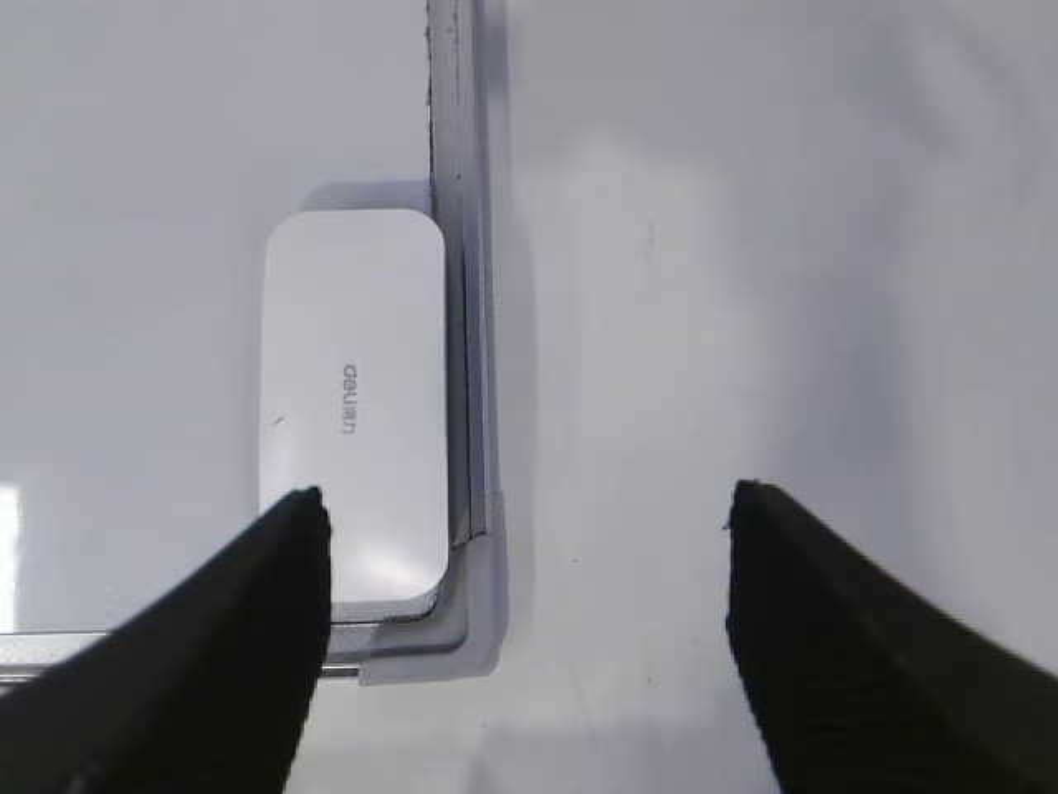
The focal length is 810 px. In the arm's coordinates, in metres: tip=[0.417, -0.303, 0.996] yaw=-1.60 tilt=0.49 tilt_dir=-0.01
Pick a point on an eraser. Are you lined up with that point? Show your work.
Eraser: at (357, 424)
Where the gripper would land: (521, 463)
Gap right in the image ≈ -0.053 m
Gap up in the image ≈ 0.015 m
Image right, in the arm's axes = (cos(yaw), sin(yaw)) = (cos(-1.60), sin(-1.60)) = (-0.029, -1.000)
Image up, in the arm's axes = (-sin(yaw), cos(yaw)) = (1.000, -0.029)
Move = gap right × image right + gap up × image up = -0.053 × (-0.029, -1.000) + 0.015 × (1.000, -0.029) = (0.017, 0.053) m
New position = tip + move = (0.417, -0.303) + (0.017, 0.053) = (0.434, -0.250) m
Length of the move = √(0.017² + 0.053²) = 0.056 m
Lined up (within 0.02 m)? 0.056 ≥ 0.02, so no
